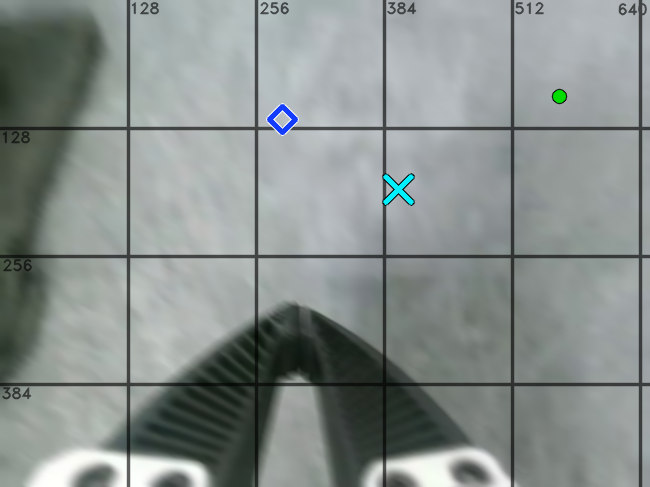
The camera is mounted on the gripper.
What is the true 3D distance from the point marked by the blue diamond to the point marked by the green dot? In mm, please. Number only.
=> 117
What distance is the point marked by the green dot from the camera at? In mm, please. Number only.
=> 193
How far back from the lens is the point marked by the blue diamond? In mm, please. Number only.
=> 198
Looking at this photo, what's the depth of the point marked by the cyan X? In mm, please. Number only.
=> 188
